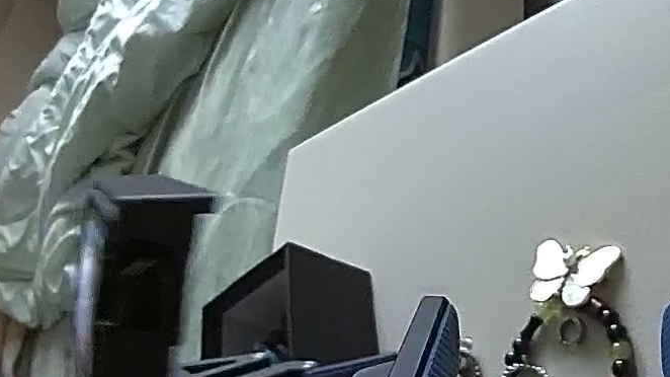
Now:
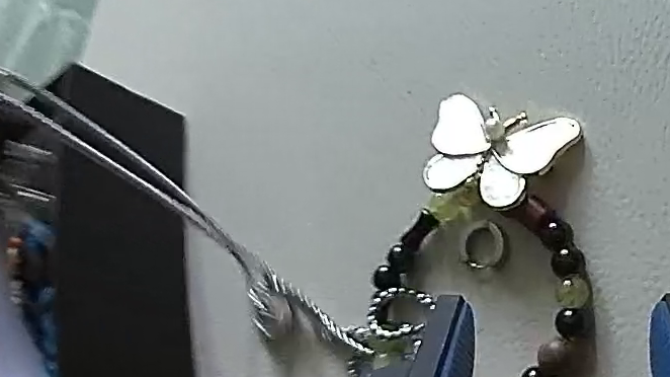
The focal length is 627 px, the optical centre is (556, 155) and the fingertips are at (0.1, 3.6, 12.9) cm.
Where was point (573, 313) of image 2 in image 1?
[622, 363]
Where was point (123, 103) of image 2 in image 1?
[328, 268]
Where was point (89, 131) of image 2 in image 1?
[305, 291]
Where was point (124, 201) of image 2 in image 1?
[335, 333]
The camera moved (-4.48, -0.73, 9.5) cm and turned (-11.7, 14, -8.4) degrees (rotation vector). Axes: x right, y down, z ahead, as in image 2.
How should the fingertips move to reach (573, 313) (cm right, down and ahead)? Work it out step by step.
Match in image 1: (622, 363)
Lens distortion: small
With the camera's turn undone = (622, 363) rotated by (11.7, -14, 8.4) degrees = (448, 225)
Disparity in x = 448 - 573 = -125 px
Pixels from centre = 448 - 556 = -108 px
Depth = (focal length * move right - pixels from centre * move ahead) / disparity = (627 * (-4.48) - (-108) * 9.5) / (-125) = (-2808.96 - (-1026)) / (-125) = -1782.96 / (-125) = 14.3 cm
Right of the camera = (x - centre x) * depth / focal length = (573 - 556) * 14.3 / 627 = 0.4 cm
Down from the camera = (y - centre y) * depth / focal length = (313 - 155) * 14.3 / 627 = 3.6 cm
From the fingertips = (right, down, depth) - fingertips = (0.4, 3.6, 14.3) - (0.1, 3.6, 12.9) = (0.3, 0.0, 1.4) cm
Would the fingertips close on that exact spot? maybe
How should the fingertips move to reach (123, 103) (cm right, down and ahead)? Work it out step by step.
Match in image 1: (328, 268)
Lens distortion: too large to triangulate
Depth ≈ 18.6 cm
Right of the camera ≈ -15.6 cm
Down from the camera ≈ -1.9 cm
From the fingertips = (right, down, depth) - fingertips = (-15.6, -1.9, 18.6) - (0.1, 3.6, 12.9) = (-15.7, -5.5, 5.7) cm
Would the fingertips close on that exact spot? no
